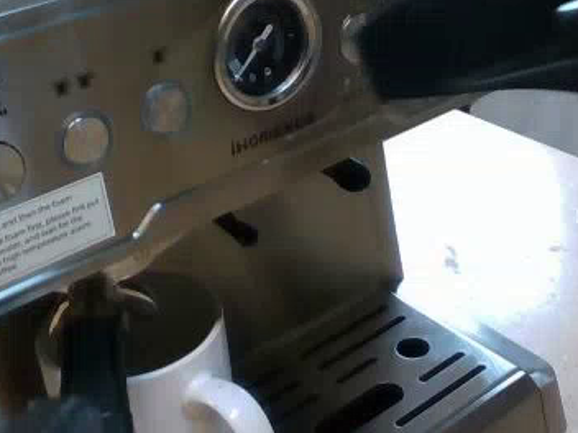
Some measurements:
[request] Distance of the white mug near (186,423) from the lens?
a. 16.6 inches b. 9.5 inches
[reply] a. 16.6 inches
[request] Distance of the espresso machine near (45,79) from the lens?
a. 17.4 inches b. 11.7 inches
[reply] b. 11.7 inches
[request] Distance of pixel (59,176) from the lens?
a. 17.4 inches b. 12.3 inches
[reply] b. 12.3 inches
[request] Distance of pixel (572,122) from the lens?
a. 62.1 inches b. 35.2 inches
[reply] a. 62.1 inches
